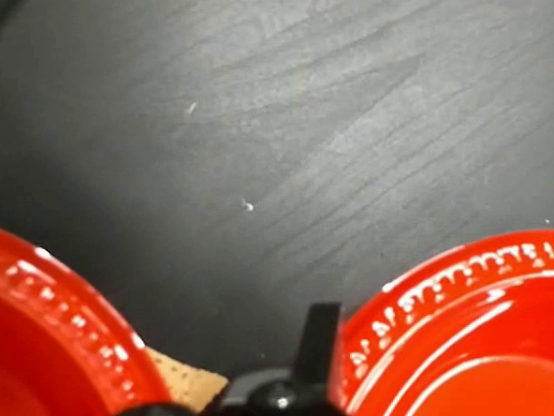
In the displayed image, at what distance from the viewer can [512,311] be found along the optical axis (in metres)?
0.210

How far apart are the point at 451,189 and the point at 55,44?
0.144m

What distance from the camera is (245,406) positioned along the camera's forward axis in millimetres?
114

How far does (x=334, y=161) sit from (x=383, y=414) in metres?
0.096

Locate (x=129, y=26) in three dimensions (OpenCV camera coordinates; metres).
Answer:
(-0.049, -0.061, 0.250)

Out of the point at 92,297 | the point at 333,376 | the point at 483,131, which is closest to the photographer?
the point at 333,376

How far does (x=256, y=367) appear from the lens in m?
0.238

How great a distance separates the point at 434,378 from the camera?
23.6cm

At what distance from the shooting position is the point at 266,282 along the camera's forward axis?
242mm

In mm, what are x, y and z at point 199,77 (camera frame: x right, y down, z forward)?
(-26, -45, 250)

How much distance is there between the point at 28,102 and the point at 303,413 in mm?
173

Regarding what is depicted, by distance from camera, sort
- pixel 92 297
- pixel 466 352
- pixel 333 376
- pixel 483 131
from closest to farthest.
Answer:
pixel 333 376
pixel 92 297
pixel 466 352
pixel 483 131

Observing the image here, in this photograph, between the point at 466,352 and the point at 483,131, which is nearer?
the point at 466,352

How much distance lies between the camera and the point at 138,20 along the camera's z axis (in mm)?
251

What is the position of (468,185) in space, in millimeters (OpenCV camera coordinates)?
(72, -9, 251)

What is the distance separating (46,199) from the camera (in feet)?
0.792

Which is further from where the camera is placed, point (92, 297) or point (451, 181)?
point (451, 181)

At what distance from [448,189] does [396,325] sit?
0.080 meters

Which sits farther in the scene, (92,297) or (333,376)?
(92,297)

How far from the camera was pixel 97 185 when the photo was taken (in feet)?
0.798

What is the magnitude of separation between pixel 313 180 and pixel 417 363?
0.082 m

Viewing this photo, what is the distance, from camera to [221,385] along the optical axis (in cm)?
23.2

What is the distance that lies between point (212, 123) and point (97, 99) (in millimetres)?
38
